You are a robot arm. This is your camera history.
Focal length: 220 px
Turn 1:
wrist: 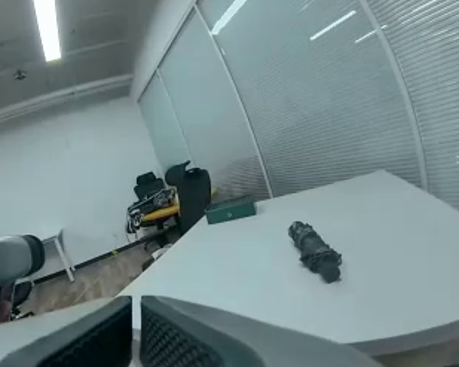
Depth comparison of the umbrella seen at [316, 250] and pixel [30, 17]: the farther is pixel [30, 17].
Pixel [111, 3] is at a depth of 2.3 meters.
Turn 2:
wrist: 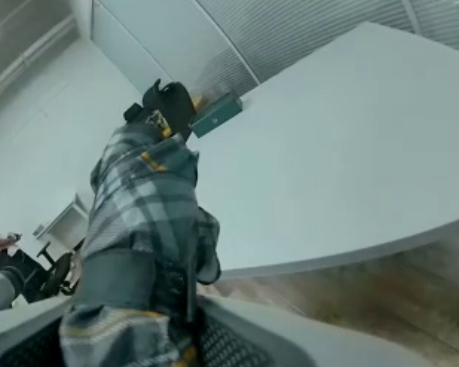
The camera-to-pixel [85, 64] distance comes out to 2.6 meters.
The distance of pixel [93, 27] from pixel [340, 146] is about 3.2 meters.
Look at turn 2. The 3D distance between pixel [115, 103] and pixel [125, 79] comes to 0.4 meters.
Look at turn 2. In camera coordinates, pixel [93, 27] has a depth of 2.2 meters.
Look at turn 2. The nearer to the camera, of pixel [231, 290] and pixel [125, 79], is pixel [231, 290].
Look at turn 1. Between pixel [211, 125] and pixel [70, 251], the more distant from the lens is pixel [70, 251].
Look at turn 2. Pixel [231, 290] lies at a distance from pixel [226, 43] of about 1.6 meters.
